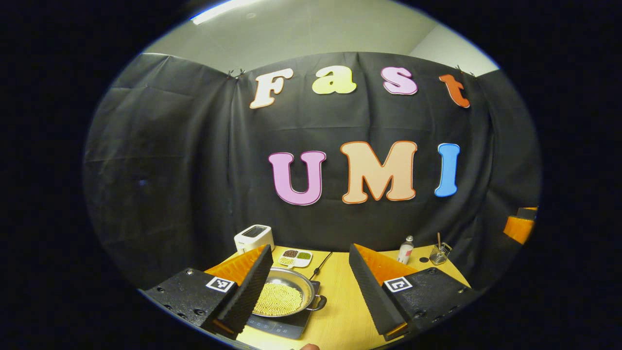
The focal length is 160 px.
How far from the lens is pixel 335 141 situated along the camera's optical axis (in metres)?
0.688

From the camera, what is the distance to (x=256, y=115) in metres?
0.801

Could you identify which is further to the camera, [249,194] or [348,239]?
[249,194]

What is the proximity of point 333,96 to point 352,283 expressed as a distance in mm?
969

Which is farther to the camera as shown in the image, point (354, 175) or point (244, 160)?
point (244, 160)

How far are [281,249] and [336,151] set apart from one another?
662mm

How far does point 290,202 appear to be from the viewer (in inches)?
30.64

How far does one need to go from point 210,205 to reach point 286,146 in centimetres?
59.4

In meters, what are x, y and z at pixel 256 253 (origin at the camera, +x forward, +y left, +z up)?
(0.117, 0.049, -0.076)

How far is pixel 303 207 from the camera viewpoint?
0.763 meters

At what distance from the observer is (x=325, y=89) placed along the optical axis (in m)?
0.683

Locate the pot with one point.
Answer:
(284, 294)

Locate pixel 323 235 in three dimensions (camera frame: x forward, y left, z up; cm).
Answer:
(74.7, -6.2, -33.4)

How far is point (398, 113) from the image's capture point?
1.947 feet

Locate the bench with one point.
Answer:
[340,311]

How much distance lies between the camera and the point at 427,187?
579 mm

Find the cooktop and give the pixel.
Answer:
[284,324]

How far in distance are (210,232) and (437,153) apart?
1.316 metres

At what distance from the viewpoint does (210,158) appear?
0.768 m

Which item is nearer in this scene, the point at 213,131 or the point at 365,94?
the point at 365,94
